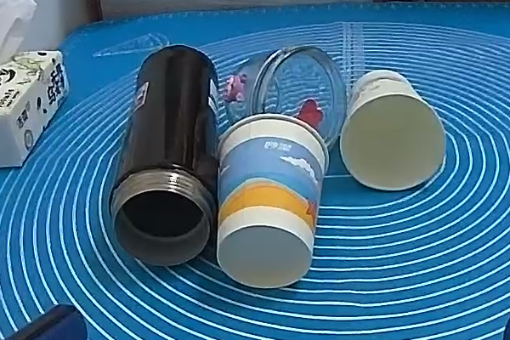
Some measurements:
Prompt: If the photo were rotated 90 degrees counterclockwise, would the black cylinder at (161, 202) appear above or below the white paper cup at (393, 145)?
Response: Below

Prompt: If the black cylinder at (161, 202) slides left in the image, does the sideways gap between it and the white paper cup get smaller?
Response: No

